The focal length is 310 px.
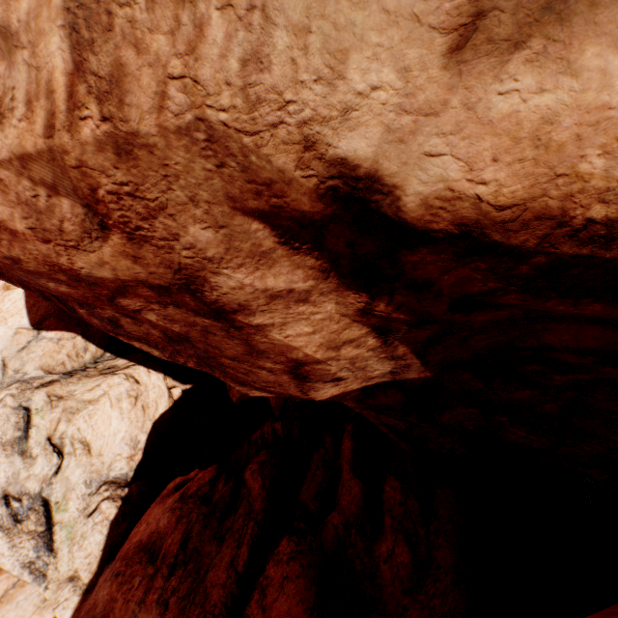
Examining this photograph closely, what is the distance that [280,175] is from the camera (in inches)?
72.2

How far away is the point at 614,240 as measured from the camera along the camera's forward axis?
5.19ft

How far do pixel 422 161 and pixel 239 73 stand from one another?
1.04 m

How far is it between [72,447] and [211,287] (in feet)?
36.7

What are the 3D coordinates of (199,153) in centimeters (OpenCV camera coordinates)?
(-64, -91, 181)

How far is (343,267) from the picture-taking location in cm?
263

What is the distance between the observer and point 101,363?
1259 cm

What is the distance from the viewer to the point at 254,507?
25.8 feet

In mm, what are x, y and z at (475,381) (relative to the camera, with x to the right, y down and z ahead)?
(2287, 1001, 4242)

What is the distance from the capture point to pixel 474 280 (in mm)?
2145

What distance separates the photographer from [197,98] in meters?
1.61

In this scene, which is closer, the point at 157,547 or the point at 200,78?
the point at 200,78

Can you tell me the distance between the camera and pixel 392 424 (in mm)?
6367

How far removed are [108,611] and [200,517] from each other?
246cm

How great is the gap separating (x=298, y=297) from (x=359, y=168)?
1.37 metres

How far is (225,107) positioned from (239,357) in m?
2.99

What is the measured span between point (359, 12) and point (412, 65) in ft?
1.08

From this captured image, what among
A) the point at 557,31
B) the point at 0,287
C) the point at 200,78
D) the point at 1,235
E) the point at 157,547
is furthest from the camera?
the point at 0,287

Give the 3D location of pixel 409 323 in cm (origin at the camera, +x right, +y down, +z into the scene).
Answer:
(101, 14, 308)

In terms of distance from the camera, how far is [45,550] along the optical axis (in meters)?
8.48

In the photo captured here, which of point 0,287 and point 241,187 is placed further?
point 0,287

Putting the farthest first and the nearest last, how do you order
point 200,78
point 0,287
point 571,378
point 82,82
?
point 0,287 → point 571,378 → point 82,82 → point 200,78

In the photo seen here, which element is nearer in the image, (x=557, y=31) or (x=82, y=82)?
(x=557, y=31)
